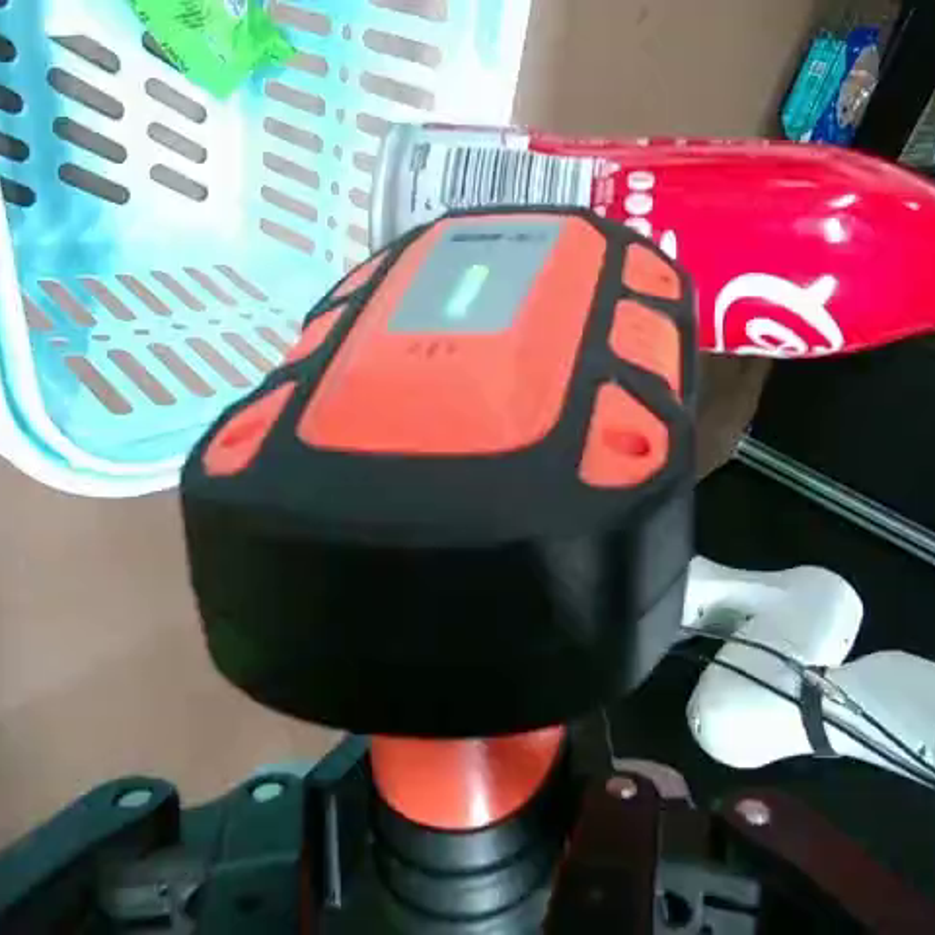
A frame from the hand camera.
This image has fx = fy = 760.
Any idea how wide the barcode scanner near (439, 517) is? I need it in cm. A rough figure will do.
5 cm
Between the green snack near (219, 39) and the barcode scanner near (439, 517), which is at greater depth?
The green snack
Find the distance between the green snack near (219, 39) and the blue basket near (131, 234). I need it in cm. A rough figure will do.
12 cm
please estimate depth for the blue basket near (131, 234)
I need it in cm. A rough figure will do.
42 cm
